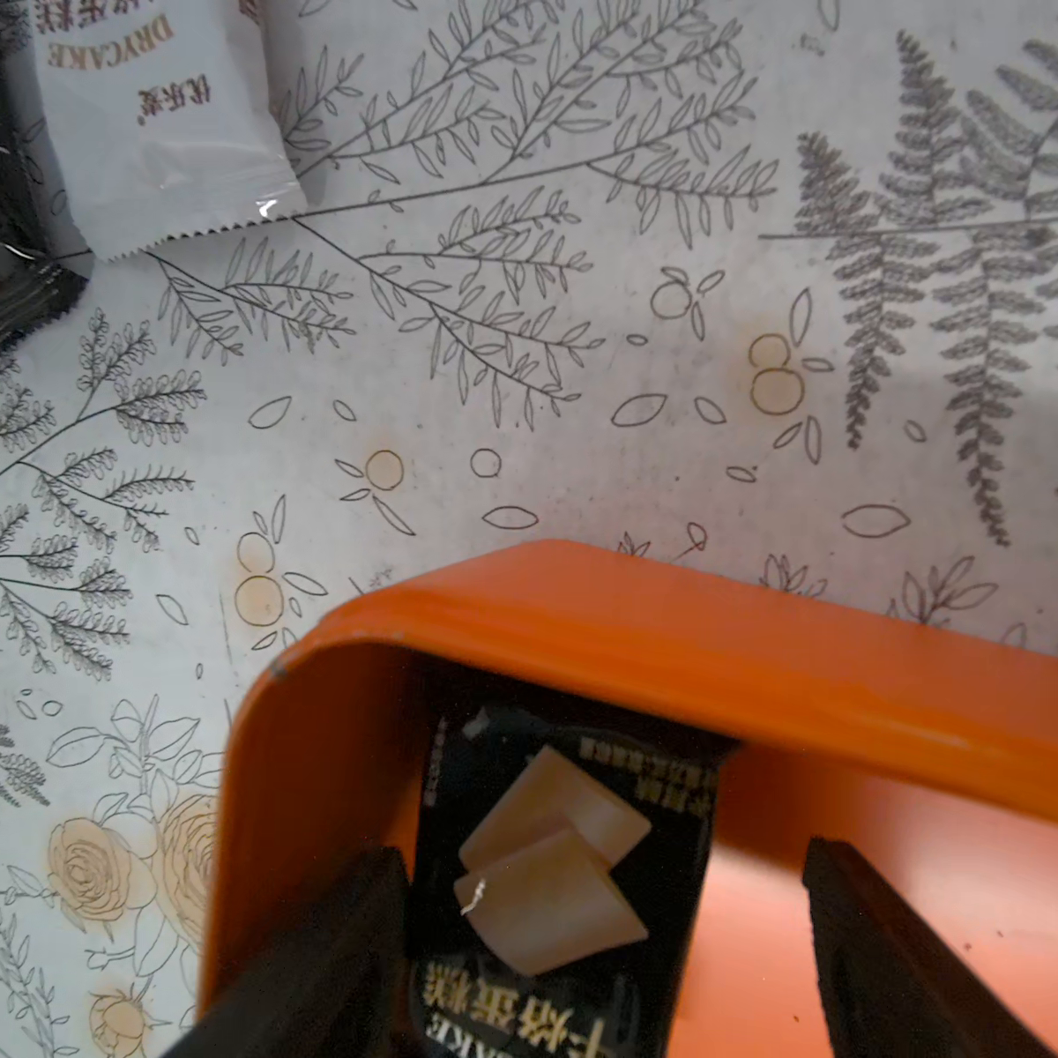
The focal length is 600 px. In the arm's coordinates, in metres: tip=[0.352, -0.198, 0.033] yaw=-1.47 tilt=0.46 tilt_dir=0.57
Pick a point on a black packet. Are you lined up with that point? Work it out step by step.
Black packet: at (593, 1008)
Going straight down, the gripper lands at: (596, 869)
Gap right in the image ~ 0.002 m
Gap up in the image ~ -0.014 m
Image right, in the arm's axes = (cos(yaw), sin(yaw)) = (cos(-1.47), sin(-1.47)) = (0.101, -0.995)
Image up, in the arm's axes = (-sin(yaw), cos(yaw)) = (0.995, 0.101)
Move = gap right * image right + gap up * image up = 0.002 * (0.101, -0.995) + (-0.014) * (0.995, 0.101) = (-0.014, -0.003) m
New position = tip + move = (0.352, -0.198) + (-0.014, -0.003) = (0.338, -0.201) m
Distance to move = sqrt((-0.014)**2 + (-0.003)**2) = 0.014 m
Lined up (within 0.02 m)? 0.014 < 0.02, so yes
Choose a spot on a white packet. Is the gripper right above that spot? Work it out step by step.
White packet: at (152, 71)
Going straight down, the gripper lands at: (596, 869)
Gap right in the image ~ -0.086 m
Gap up in the image ~ 0.129 m
Image right, in the arm's axes = (cos(yaw), sin(yaw)) = (cos(-1.47), sin(-1.47)) = (0.101, -0.995)
Image up, in the arm's axes = (-sin(yaw), cos(yaw)) = (0.995, 0.101)
Move = gap right * image right + gap up * image up = -0.086 * (0.101, -0.995) + 0.129 * (0.995, 0.101) = (0.120, 0.099) m
New position = tip + move = (0.352, -0.198) + (0.120, 0.099) = (0.472, -0.099) m
Distance to move = sqrt(0.120**2 + 0.099**2) = 0.156 m
Lined up (within 0.02 m)? 0.156 >= 0.02, so no
